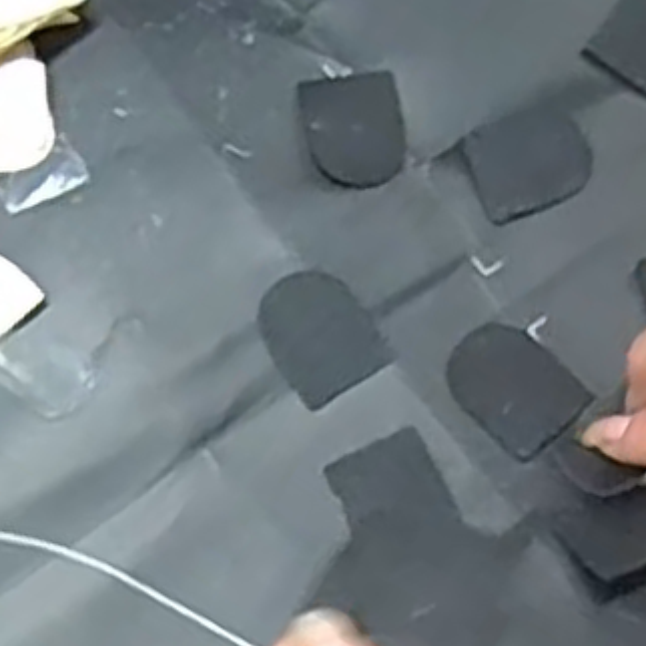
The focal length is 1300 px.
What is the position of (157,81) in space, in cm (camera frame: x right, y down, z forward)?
(-4.7, -6.8, 36.9)

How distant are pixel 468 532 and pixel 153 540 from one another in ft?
0.268

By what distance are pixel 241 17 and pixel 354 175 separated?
0.190 feet

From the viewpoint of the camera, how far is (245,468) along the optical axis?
13.42 inches

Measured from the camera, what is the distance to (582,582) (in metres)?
0.335

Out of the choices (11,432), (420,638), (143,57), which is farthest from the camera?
(143,57)

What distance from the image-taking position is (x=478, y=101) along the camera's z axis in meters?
0.379

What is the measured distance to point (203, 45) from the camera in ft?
1.232

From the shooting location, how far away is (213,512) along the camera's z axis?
0.337m

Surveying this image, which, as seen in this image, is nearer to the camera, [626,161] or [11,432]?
[11,432]

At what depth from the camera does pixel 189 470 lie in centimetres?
33.9

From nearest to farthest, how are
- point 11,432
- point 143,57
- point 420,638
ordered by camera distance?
point 420,638
point 11,432
point 143,57

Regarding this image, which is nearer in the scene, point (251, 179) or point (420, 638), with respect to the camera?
point (420, 638)

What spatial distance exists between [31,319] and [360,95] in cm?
11.2

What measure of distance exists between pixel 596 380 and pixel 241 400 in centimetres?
9.5

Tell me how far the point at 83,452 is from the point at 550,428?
0.124 metres

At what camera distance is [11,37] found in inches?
13.71

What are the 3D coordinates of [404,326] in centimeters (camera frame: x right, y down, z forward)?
(2.2, 0.1, 35.6)

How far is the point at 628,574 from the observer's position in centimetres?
33.6

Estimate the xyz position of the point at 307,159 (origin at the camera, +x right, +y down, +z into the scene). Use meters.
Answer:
(-0.005, -0.046, 0.368)

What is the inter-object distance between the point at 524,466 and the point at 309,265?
78 mm

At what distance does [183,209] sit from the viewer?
35.9cm
